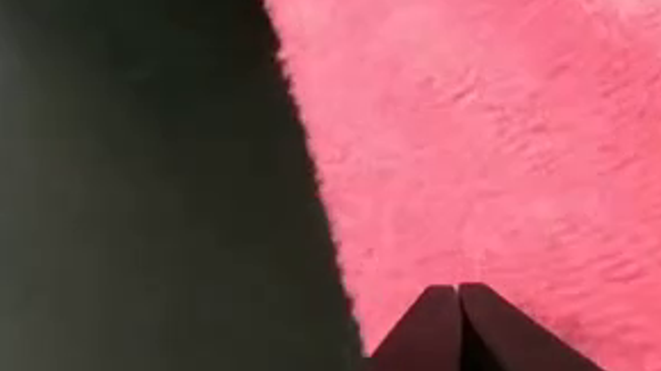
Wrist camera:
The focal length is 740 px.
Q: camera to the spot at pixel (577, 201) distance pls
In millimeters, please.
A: 114 mm
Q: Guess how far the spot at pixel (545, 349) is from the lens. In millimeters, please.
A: 80 mm
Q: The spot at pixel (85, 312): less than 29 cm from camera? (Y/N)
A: Y
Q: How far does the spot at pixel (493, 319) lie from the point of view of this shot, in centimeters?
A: 8.9 cm
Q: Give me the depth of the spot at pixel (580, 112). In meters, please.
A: 0.119 m
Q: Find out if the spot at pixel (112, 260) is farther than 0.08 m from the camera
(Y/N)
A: Y
